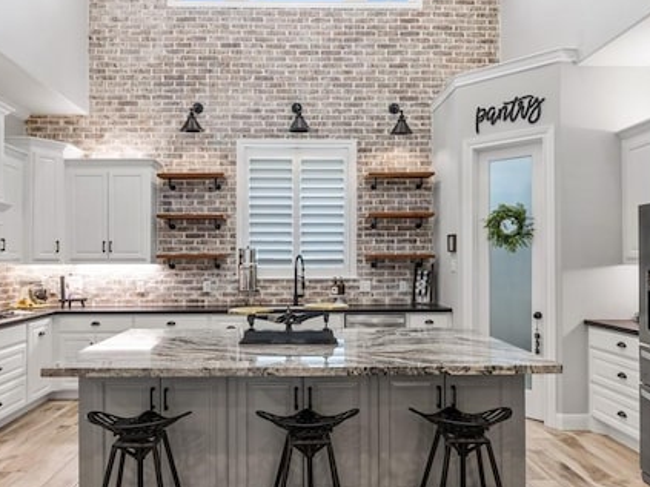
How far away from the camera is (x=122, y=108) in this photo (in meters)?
6.41

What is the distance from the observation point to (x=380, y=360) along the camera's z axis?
284 cm

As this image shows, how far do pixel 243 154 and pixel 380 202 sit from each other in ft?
5.18

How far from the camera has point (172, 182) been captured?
636cm

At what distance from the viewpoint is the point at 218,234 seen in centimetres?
641

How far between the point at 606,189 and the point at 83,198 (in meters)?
4.95

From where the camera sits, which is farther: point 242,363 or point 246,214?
point 246,214

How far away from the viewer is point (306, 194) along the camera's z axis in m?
6.46

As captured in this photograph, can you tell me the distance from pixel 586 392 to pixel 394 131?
3.12m

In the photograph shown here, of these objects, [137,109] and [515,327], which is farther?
[137,109]

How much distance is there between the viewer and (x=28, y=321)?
5.18 meters

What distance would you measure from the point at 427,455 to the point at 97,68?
539 cm

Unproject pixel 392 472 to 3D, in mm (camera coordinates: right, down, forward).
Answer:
(355, 1211, 3118)

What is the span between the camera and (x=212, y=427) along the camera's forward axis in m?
3.06

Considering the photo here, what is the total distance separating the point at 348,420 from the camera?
310 cm

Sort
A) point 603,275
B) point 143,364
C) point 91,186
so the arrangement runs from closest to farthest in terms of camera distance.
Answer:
point 143,364 → point 603,275 → point 91,186

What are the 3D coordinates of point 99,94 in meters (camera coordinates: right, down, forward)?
(-2.47, -1.62, 6.39)

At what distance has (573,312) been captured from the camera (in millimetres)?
5009

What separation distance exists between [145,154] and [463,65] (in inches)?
142

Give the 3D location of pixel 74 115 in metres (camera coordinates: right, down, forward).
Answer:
(-2.73, -1.39, 6.38)

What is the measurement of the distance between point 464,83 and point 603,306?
2.33 m

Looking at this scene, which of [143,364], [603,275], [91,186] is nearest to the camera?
[143,364]
